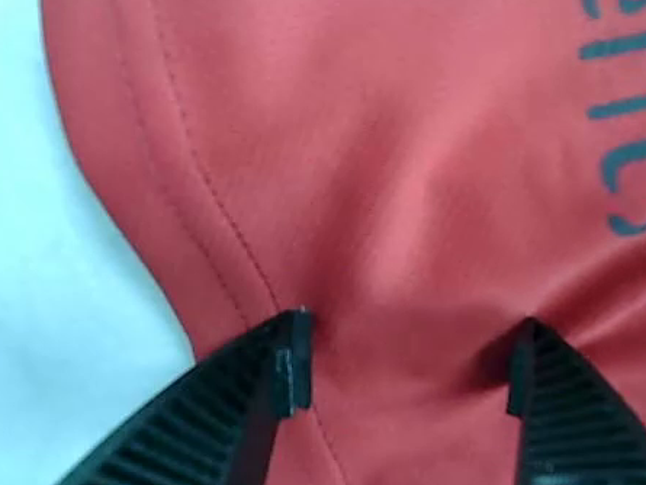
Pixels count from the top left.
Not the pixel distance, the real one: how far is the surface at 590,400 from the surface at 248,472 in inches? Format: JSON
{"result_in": 2.1}
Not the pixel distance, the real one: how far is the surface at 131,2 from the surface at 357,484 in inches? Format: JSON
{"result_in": 4.1}
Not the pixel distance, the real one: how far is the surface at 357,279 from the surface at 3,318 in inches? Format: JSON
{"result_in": 2.6}
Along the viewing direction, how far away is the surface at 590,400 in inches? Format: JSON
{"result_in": 4.0}
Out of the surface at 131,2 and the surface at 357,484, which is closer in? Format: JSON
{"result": "surface at 131,2"}
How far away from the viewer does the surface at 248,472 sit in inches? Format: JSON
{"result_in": 4.0}
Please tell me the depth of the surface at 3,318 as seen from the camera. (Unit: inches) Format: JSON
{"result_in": 4.8}
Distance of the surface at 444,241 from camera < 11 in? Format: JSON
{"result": true}
